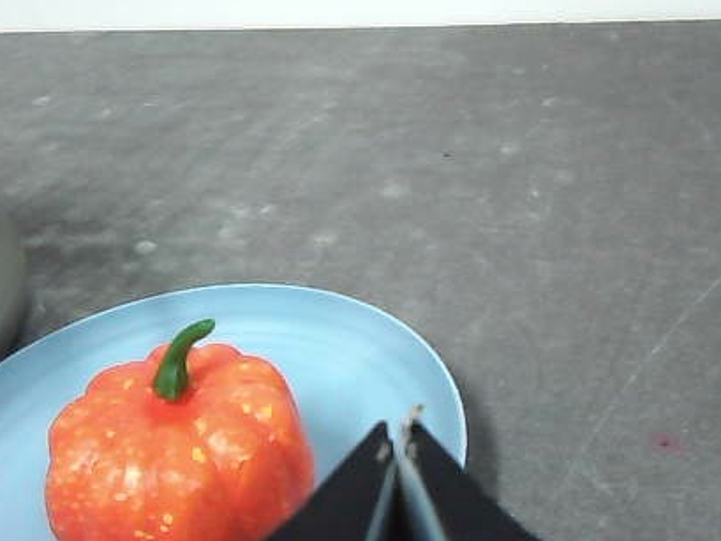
Input: Given the point at (577, 231) and the point at (221, 392), return the one farther from the camera. Tell me briefly.
Output: It's the point at (577, 231).
Input: Estimate the camera's range to the point at (23, 141). Tell me briefly.
Output: Close to 24.2 inches.
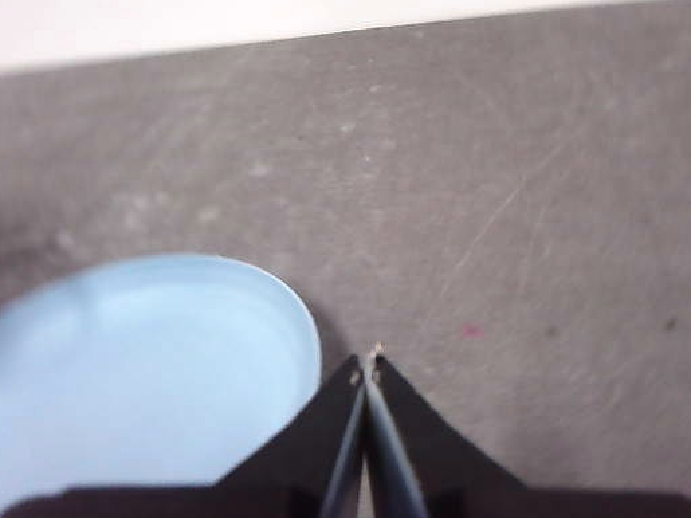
Input: Given the point at (16, 199) and the point at (299, 479), return the one farther from the camera. Tell me briefly.
Output: It's the point at (16, 199).
Input: Estimate the camera's range to the point at (370, 373). Tell me briefly.
Output: Close to 4.6 inches.
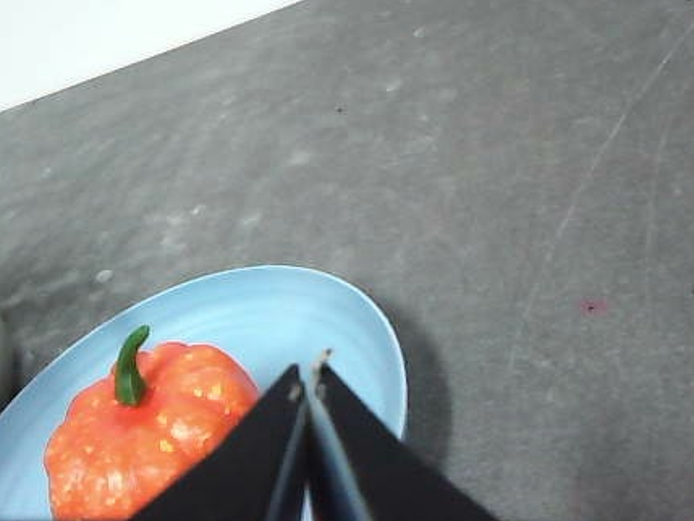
Input: Given the point at (571, 366) and the point at (419, 296), return the one farther from the camera. Tell me briefly.
Output: It's the point at (419, 296).
Input: Estimate the camera's range to the point at (490, 374). Tell me briefly.
Output: Close to 11.0 inches.
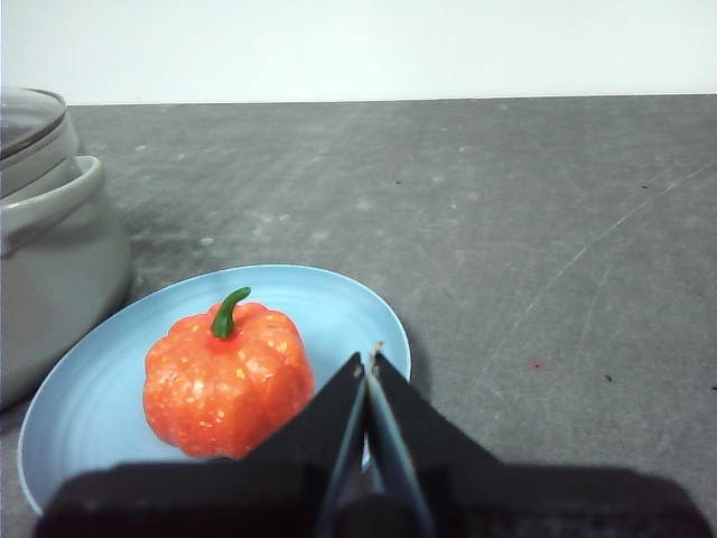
Input: Given the point at (389, 518) and the point at (501, 408), return the one farther from the camera. Tell me briefly.
Output: It's the point at (501, 408).
Input: Estimate the camera's range to the point at (130, 189). Tell me briefly.
Output: Close to 22.0 inches.
